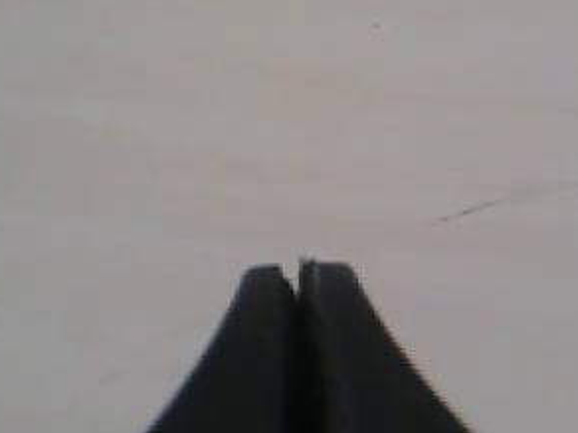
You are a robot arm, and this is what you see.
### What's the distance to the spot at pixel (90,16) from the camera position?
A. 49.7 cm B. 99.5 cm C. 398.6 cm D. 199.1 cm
A.

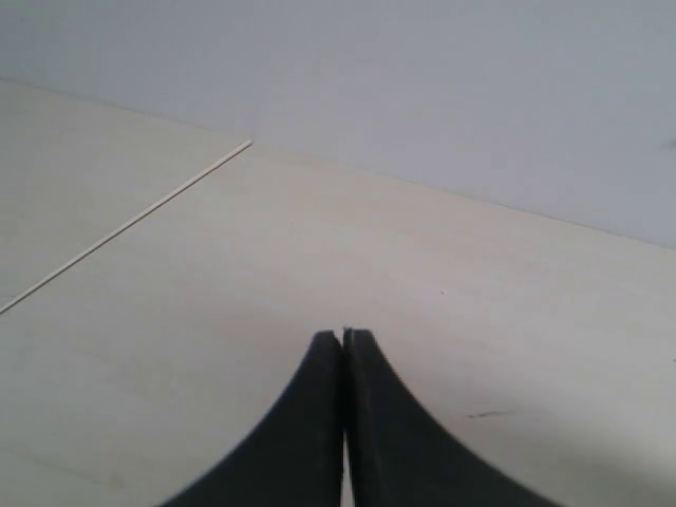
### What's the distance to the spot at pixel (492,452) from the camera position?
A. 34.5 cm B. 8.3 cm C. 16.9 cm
A.

